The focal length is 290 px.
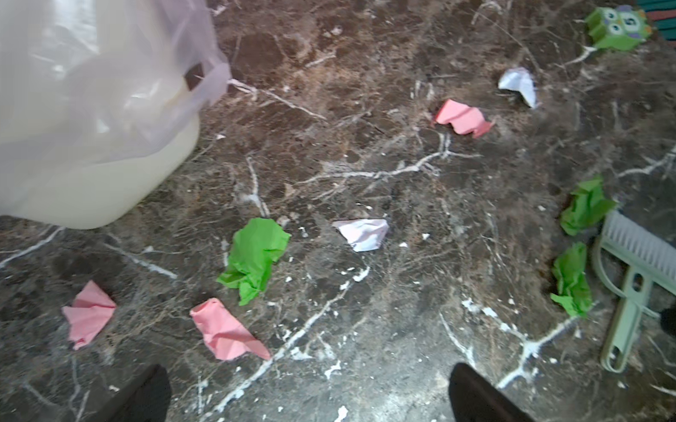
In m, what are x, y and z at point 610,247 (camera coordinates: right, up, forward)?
(0.316, -0.041, 0.374)

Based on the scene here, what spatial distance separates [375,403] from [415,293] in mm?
110

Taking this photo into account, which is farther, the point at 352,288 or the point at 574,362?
the point at 574,362

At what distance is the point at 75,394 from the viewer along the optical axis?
0.794ft

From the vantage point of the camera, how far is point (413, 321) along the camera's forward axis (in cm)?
31.3

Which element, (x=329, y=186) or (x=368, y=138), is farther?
(x=368, y=138)

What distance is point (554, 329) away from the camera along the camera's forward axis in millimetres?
337

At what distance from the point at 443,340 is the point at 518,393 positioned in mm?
88

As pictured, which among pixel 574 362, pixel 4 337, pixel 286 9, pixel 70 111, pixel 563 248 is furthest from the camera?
pixel 286 9

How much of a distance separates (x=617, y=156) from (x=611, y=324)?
19.8 centimetres

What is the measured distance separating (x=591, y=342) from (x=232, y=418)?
383mm

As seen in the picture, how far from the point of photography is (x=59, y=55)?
0.357 ft

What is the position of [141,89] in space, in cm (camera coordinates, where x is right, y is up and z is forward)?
(-12.5, 7.2, 17.0)

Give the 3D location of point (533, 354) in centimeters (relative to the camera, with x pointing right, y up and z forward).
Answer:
(20.3, -14.2, 32.6)

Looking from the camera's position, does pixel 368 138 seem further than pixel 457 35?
No

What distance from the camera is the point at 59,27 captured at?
106 millimetres

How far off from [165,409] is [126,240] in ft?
0.85

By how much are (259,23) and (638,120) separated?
1.694 ft

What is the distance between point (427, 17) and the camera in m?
0.42

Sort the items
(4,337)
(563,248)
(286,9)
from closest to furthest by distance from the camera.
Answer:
1. (4,337)
2. (563,248)
3. (286,9)

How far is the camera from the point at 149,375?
8.4 centimetres

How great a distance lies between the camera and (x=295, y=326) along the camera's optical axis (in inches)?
11.46

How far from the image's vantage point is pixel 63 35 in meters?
0.11
